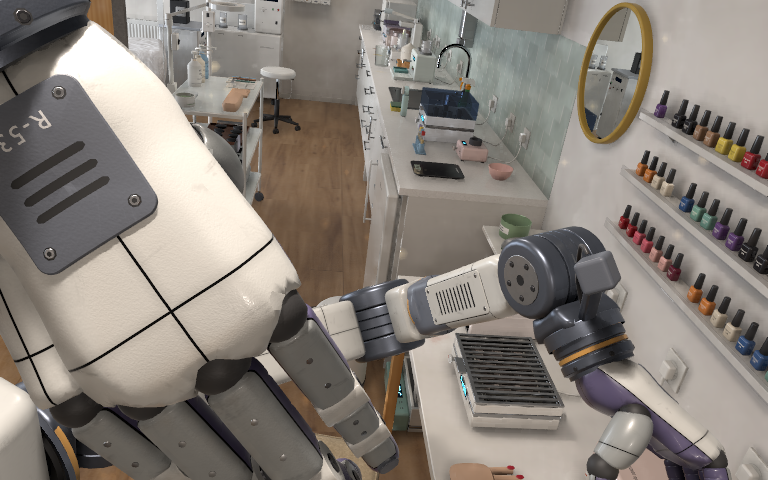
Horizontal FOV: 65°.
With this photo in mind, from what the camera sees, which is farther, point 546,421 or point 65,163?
point 546,421

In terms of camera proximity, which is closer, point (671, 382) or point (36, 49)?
point (36, 49)

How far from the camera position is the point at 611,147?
197.5 centimetres

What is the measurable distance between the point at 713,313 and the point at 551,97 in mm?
1397

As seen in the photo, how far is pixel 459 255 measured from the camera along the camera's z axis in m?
2.564

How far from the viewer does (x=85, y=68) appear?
0.149 metres

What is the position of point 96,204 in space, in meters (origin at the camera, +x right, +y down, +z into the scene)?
(-0.071, -0.009, 0.148)

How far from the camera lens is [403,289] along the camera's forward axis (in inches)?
27.48

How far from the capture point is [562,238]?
49.3 cm

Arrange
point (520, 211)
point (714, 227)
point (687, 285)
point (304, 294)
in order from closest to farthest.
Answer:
point (714, 227) → point (687, 285) → point (520, 211) → point (304, 294)

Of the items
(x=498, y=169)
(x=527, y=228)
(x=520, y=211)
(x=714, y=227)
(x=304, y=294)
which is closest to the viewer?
(x=714, y=227)

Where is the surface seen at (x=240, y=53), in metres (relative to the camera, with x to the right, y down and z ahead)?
(-1.514, -1.968, 6.339)

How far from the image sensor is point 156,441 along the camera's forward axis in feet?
0.536

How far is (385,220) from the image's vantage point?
254.3 cm

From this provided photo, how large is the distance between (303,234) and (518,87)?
1701mm

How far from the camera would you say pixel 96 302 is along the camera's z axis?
150 millimetres

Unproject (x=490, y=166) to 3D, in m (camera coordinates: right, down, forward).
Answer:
(0.470, -0.324, 2.652)

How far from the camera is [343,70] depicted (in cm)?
690.5

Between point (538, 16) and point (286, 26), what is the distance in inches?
187.82

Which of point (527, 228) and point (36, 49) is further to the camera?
point (527, 228)

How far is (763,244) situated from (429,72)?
10.498ft

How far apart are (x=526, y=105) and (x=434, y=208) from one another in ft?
2.564

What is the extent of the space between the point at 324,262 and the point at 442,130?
1.152m
